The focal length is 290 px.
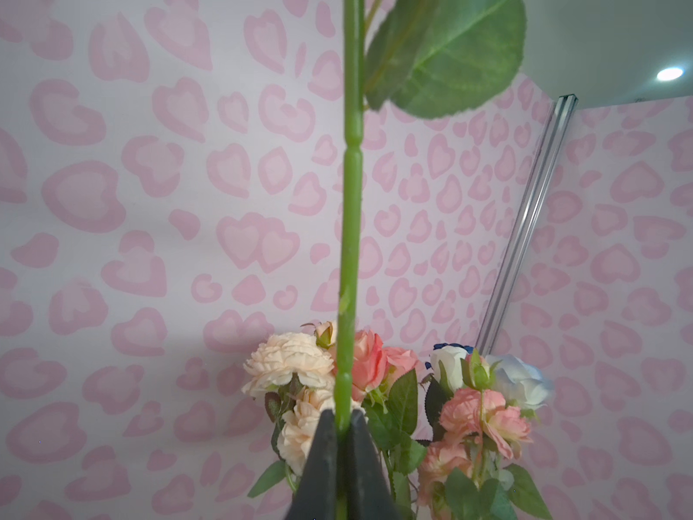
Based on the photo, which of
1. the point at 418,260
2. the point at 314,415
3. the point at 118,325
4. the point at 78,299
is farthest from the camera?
the point at 418,260

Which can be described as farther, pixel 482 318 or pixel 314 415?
pixel 482 318

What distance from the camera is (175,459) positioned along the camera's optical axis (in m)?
0.42

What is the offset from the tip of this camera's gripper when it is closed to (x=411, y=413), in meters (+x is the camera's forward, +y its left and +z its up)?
(0.186, -0.065, -0.087)

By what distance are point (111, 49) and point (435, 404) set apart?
1.648 ft

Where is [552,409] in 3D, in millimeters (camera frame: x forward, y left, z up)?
(628, -437, -297)

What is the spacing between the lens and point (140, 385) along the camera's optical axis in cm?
37.3

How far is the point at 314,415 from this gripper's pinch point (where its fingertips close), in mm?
141

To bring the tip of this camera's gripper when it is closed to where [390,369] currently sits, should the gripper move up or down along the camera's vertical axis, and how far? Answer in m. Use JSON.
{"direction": "down", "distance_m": 0.062}

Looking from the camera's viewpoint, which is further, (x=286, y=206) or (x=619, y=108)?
(x=619, y=108)

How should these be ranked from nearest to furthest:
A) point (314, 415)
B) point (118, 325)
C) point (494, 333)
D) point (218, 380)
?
point (314, 415)
point (118, 325)
point (218, 380)
point (494, 333)

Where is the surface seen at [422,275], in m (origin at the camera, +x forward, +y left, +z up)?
(0.604, -0.155, -0.031)

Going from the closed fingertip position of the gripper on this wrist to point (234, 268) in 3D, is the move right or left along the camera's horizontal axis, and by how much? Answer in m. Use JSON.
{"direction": "left", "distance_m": 0.156}

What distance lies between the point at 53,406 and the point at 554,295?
868 millimetres

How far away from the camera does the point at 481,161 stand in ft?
2.02

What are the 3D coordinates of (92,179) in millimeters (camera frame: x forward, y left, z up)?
(309, 276, 82)

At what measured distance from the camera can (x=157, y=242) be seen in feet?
1.16

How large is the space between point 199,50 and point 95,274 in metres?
0.27

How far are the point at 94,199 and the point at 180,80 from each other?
0.16 metres

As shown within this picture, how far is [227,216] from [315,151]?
0.16 meters

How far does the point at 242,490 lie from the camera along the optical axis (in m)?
0.49

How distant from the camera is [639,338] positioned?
0.54m

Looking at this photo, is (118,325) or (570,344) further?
(570,344)

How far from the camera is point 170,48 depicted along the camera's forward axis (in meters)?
0.32

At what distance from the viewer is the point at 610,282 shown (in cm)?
58.2

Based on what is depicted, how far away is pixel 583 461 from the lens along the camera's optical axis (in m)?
0.58

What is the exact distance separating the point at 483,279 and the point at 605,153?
1.119ft
